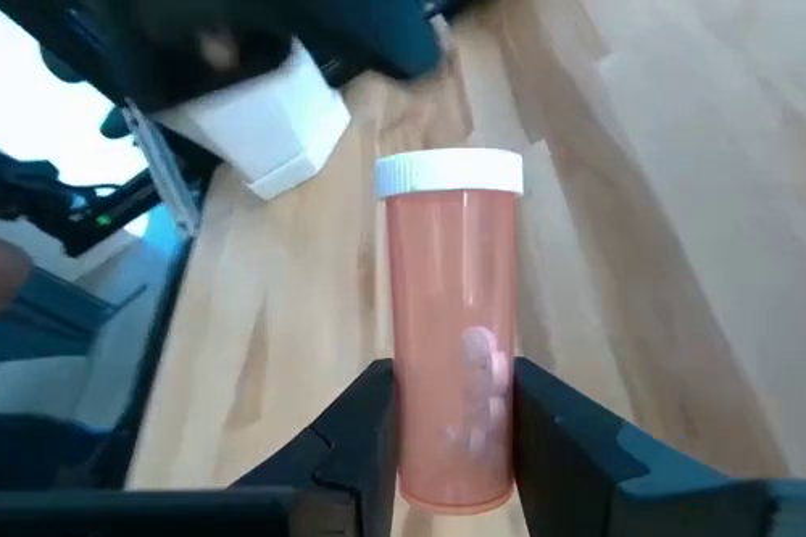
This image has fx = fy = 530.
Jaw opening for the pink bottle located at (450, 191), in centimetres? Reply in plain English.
Somewhere near 2.2 centimeters.
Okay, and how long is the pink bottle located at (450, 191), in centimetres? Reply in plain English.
Somewhere around 6.2 centimeters.
